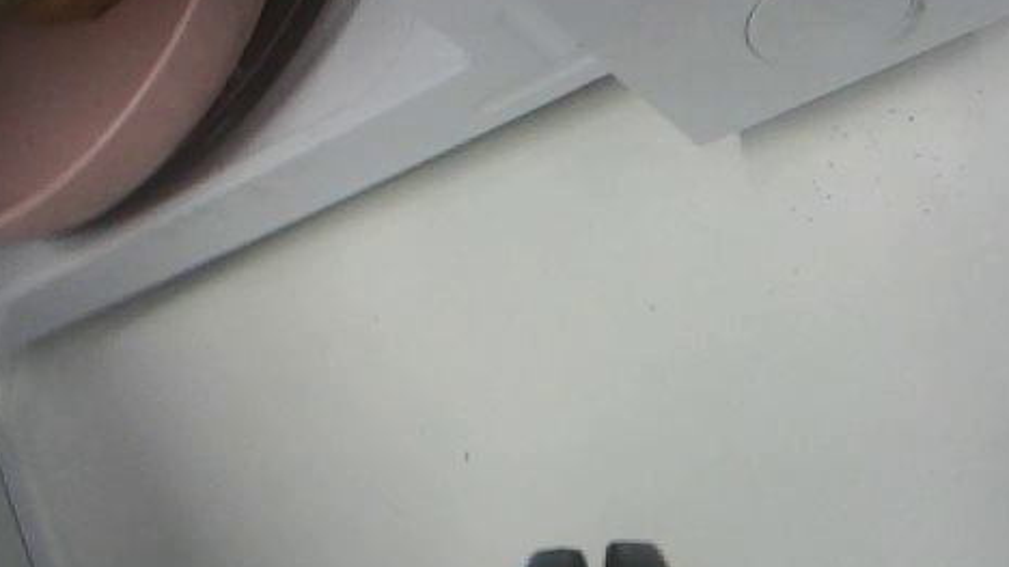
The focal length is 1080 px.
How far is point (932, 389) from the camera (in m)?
0.23
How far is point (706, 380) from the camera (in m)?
0.26
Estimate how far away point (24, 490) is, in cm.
37.6
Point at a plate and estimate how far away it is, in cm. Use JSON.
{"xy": [76, 102], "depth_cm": 32.8}
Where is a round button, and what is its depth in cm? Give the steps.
Location: (831, 11)
Edges: (749, 18), (914, 1)
Size in pixels = √((914 - 749)² + (18 - 1)²) = 166 px
True size ≈ 3.3 cm
Depth = focal length · true size / size in pixels = 1080 · 3.3 / 166 = 21.5 cm
